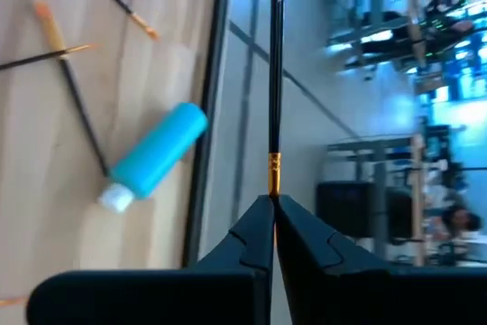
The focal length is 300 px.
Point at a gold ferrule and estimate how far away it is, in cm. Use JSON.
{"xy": [274, 162], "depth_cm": 10.3}
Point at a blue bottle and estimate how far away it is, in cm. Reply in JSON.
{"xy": [140, 171], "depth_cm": 31.7}
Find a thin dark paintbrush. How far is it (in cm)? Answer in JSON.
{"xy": [58, 53], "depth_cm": 29.3}
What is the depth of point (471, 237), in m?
2.94
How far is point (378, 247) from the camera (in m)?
2.42
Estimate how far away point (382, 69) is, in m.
4.50
